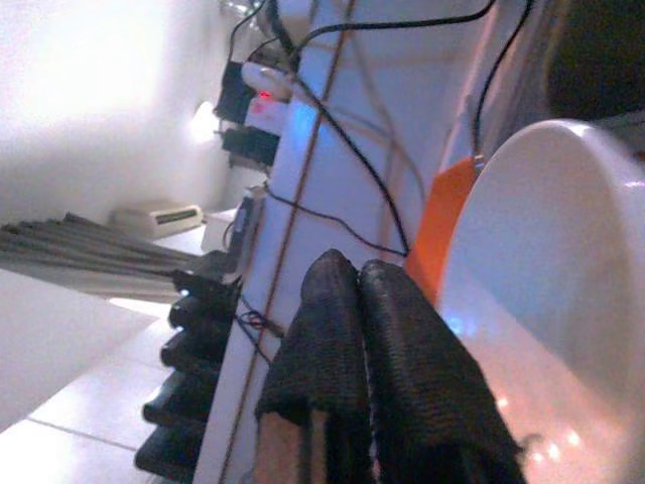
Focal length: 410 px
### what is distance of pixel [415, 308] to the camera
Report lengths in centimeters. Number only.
7.1

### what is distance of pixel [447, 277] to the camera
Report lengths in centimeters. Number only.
22.8

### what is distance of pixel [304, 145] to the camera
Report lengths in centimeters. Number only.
49.2

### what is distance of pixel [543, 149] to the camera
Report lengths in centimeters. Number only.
15.1

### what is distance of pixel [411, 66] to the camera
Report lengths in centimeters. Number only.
47.5

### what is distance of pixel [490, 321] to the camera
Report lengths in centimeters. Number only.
20.7

